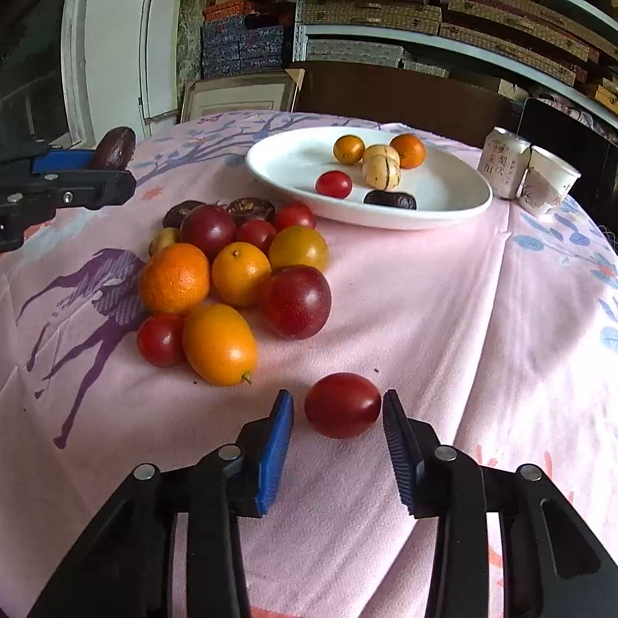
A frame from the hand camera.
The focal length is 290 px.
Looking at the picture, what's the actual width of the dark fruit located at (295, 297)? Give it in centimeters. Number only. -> 3.6
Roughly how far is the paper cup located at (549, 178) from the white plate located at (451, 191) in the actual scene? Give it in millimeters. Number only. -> 138
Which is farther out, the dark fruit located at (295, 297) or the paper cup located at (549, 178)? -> paper cup
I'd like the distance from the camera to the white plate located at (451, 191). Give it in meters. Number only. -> 0.283
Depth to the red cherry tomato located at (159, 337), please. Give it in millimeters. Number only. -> 124
